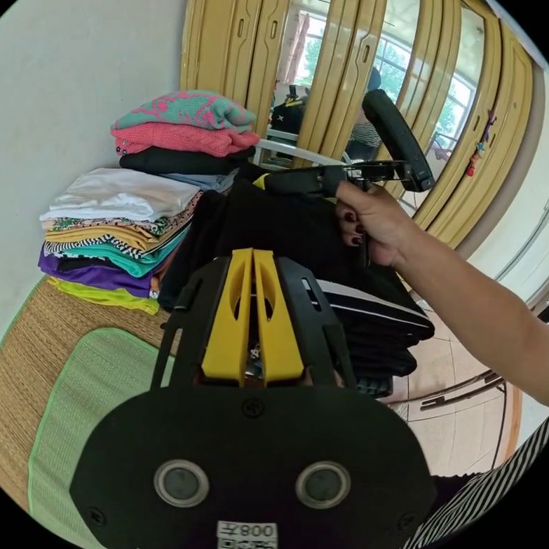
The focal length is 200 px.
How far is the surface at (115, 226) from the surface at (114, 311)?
22.3 cm
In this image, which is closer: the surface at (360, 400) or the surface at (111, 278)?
the surface at (360, 400)
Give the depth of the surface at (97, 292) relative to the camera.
35.0 cm
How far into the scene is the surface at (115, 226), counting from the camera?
27.5 cm
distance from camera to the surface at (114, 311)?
37.1 cm
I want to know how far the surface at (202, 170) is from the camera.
49.1 cm
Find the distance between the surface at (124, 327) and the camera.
36.1 cm
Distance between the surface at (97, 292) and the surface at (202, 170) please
43.2 cm
